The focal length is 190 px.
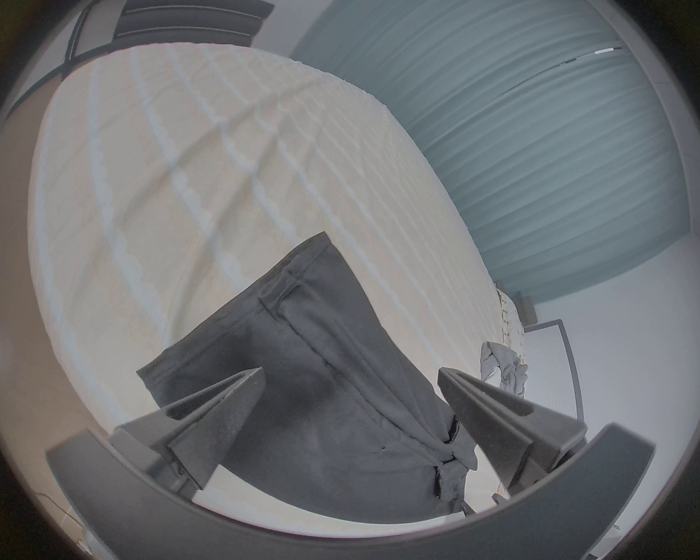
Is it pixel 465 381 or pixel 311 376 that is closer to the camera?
pixel 465 381

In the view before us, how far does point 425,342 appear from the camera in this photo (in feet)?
1.029

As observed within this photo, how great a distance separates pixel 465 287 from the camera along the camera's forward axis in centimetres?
58.2

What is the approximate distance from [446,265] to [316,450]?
0.523m

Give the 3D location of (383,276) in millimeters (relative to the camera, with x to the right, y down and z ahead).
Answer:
(52, -6, 288)

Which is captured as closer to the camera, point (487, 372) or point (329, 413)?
point (329, 413)

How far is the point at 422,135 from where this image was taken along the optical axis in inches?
45.19

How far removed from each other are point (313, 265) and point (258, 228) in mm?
69

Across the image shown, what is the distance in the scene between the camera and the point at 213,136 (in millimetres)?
158

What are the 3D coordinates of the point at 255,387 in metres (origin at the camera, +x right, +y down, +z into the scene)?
(-0.047, 0.053, 0.081)

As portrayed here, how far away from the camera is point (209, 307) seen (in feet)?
0.421

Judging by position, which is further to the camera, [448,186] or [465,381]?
[448,186]

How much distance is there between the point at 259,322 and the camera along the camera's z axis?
14.7 centimetres

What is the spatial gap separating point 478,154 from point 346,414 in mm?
1637

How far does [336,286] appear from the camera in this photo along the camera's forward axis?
21.2 centimetres

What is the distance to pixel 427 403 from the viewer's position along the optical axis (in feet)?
0.867

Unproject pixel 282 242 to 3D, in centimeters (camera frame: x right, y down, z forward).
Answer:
(-7.1, -4.0, 19.1)

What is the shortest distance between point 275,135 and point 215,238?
7.56 inches

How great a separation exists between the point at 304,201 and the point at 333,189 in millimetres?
69

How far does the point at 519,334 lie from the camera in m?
0.889

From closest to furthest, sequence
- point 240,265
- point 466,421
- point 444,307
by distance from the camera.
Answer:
point 466,421 → point 240,265 → point 444,307

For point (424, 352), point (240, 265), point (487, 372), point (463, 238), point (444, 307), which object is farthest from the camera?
point (463, 238)

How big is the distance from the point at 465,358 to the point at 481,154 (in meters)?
1.407
